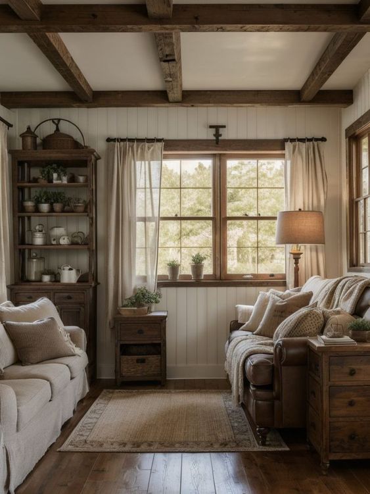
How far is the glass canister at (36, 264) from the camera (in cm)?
516.4
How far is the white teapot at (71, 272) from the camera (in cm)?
503.5
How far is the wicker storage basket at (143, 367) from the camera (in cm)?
484.4
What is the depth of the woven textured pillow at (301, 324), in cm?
344.3
